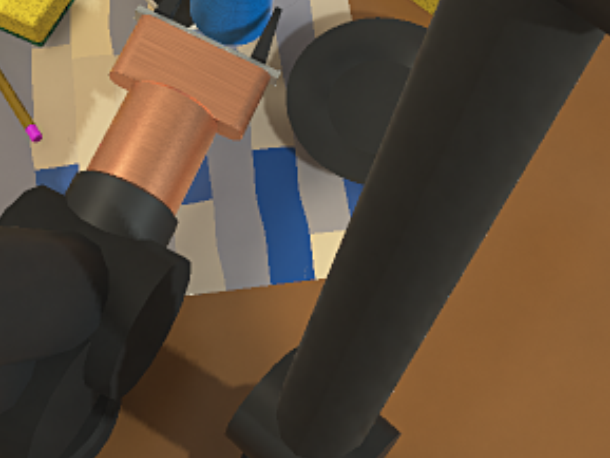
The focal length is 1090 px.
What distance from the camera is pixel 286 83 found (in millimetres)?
904

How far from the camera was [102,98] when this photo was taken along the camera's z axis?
0.89m

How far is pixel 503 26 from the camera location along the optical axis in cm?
33.0

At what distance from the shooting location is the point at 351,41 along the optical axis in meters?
0.91

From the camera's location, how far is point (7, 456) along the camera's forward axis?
680 millimetres

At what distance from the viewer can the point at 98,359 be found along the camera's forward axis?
68.0 cm

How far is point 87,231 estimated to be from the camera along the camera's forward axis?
0.70 m

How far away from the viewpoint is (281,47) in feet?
3.01
